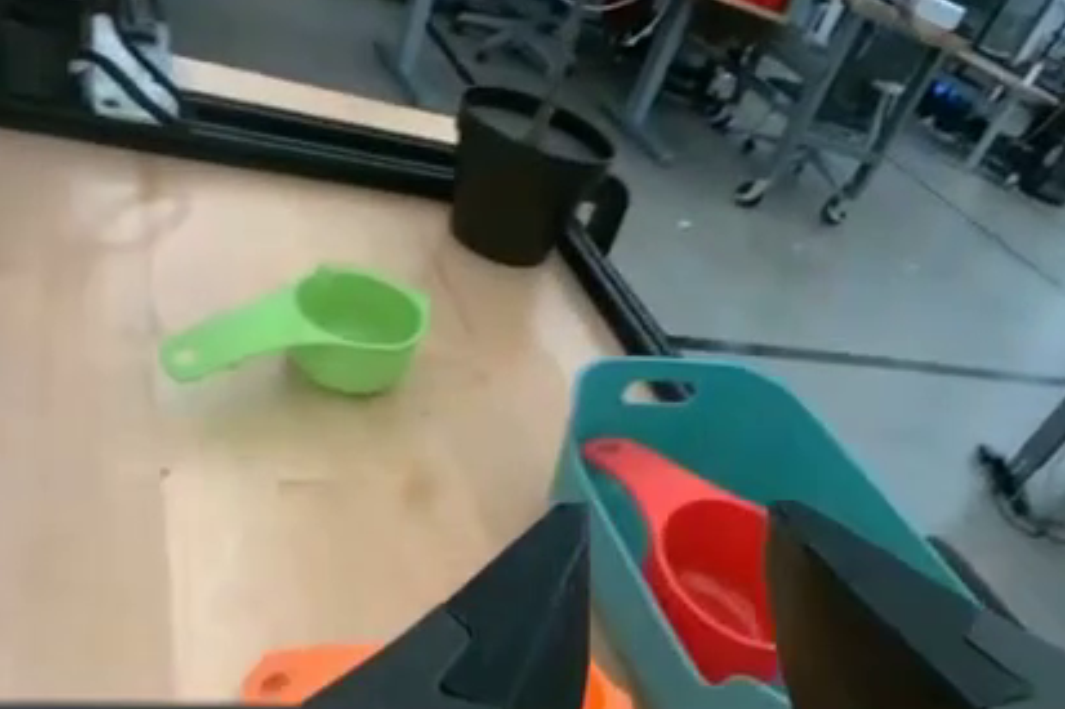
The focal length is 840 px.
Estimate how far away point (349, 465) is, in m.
0.40
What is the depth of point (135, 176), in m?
0.52
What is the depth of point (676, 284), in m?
2.73
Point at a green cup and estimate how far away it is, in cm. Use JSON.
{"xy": [336, 336], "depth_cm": 44.6}
